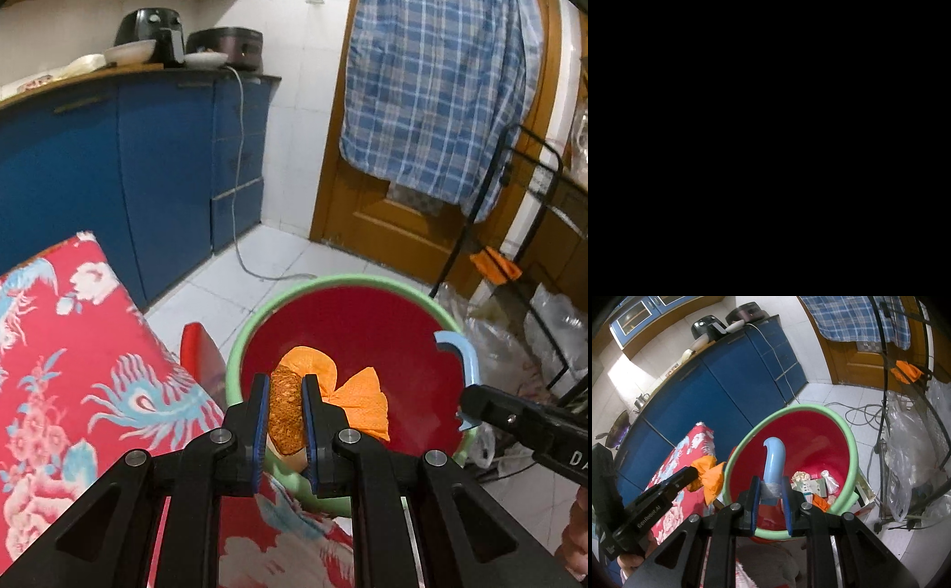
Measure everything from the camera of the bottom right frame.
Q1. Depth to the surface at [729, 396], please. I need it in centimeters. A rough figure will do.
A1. approx. 82 cm

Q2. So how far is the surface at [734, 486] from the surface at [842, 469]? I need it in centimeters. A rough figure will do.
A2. approx. 27 cm

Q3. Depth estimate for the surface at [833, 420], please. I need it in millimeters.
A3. approx. 204 mm

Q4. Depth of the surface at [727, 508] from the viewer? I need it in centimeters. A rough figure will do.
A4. approx. 7 cm

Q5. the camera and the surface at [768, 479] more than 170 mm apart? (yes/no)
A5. no

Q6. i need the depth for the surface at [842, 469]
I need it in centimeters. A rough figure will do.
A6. approx. 33 cm

